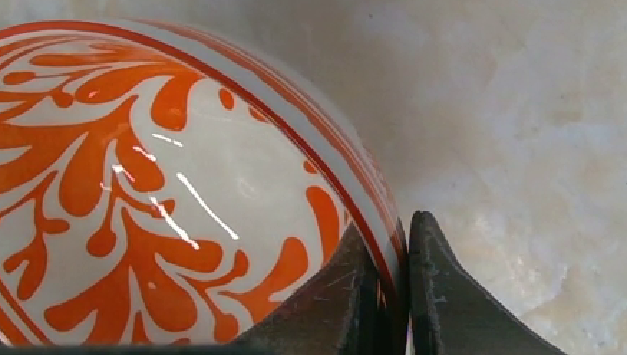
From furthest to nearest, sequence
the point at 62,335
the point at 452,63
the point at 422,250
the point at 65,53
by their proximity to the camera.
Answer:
the point at 452,63 → the point at 62,335 → the point at 65,53 → the point at 422,250

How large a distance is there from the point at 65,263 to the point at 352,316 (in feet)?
0.368

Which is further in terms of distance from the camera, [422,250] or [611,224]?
[611,224]

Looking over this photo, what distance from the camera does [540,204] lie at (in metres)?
0.196

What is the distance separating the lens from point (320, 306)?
0.091 metres

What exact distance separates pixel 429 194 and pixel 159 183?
85mm

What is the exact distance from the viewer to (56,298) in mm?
173

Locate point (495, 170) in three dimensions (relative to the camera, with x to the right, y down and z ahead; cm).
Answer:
(6.0, -0.2, 19.7)

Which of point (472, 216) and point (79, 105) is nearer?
point (79, 105)

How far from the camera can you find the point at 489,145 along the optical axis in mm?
196

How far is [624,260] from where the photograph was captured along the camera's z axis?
19.1cm

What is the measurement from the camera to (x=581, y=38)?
17.8 centimetres

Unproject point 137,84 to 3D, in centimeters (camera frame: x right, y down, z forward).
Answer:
(-4.3, -2.4, 16.3)

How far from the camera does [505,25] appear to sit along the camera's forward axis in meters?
0.184

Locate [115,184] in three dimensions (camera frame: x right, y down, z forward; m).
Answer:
(-0.052, 0.002, 0.178)

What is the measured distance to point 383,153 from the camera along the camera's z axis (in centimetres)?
20.8

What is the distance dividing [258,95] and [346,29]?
0.325 feet

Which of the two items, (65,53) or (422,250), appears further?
(65,53)

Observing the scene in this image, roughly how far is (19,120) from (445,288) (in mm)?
115

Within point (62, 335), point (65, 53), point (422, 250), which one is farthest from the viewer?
point (62, 335)

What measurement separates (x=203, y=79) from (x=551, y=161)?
109 mm

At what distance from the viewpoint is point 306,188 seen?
0.168 metres

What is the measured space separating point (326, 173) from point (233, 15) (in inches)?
4.73
